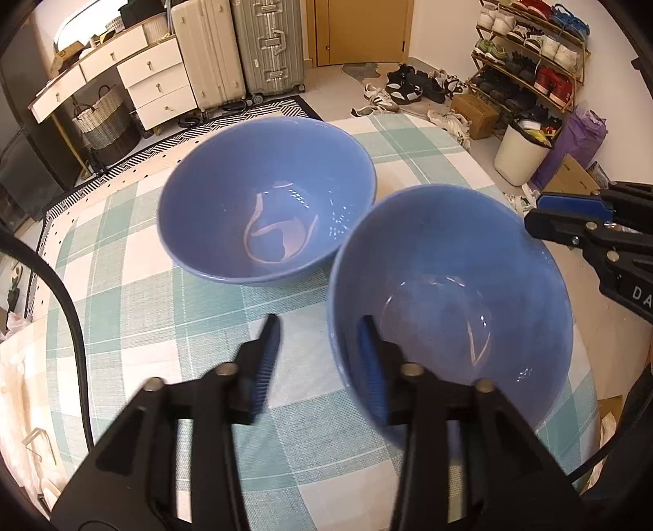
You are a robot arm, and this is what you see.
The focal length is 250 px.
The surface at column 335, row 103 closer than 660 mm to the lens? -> no
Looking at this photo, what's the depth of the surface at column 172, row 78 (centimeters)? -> 118.5 cm
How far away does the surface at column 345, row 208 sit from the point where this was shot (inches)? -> 10.4 in
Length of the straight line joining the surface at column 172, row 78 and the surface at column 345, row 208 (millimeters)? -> 1813 mm
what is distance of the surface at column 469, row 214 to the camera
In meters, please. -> 0.177 m
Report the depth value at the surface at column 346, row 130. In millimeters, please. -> 448 mm
